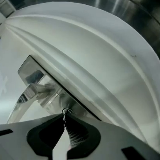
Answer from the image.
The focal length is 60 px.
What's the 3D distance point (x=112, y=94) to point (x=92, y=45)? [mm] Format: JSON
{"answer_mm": 93}
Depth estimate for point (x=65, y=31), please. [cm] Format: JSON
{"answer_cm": 10.6}
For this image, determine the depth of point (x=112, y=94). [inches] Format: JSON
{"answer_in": 4.0}
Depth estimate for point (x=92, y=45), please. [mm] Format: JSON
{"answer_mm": 101}
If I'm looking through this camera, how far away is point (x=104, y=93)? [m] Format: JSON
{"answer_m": 0.103}
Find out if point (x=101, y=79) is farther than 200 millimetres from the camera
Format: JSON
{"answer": false}
